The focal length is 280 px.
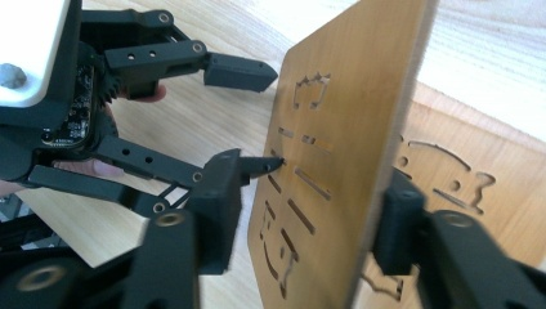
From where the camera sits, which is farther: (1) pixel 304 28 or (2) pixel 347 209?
(1) pixel 304 28

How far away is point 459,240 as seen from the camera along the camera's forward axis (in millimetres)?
60

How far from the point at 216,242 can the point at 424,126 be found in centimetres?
14.5

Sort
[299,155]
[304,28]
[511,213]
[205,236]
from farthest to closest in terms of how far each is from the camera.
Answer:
[304,28]
[511,213]
[299,155]
[205,236]

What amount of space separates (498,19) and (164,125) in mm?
240

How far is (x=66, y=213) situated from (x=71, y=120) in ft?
0.78

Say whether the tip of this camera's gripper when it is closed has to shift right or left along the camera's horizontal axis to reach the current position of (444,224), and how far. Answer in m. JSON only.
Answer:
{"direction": "right", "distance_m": 0.031}

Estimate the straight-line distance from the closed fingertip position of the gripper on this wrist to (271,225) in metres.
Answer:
0.06

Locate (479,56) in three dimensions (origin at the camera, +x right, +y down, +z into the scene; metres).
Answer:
(0.120, -0.057, 0.160)

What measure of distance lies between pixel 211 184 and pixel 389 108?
4.9 centimetres

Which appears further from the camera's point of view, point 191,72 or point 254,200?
point 254,200

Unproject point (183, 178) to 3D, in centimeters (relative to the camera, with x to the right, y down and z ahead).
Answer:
(-4.1, 1.1, 13.1)

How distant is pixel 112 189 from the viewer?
11.6cm

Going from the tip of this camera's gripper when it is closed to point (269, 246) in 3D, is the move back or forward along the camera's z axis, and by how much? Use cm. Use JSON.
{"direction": "forward", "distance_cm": 4.1}

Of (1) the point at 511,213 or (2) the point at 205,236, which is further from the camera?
(1) the point at 511,213

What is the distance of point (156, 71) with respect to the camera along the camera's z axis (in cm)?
14.6

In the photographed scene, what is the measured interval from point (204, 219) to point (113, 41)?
0.12 m

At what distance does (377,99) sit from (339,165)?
2.2 centimetres

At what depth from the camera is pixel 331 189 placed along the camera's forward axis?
83 millimetres

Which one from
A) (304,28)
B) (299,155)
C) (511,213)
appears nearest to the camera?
(299,155)

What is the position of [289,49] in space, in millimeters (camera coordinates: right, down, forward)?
(12, -71, 187)

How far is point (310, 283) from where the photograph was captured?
9.9 centimetres

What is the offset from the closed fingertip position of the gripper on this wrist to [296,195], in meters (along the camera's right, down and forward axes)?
(0.002, 0.010, 0.015)

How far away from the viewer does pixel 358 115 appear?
0.243 feet

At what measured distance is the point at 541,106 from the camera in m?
0.15

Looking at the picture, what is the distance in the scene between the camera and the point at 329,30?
0.345ft

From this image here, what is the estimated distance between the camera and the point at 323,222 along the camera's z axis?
3.80 inches
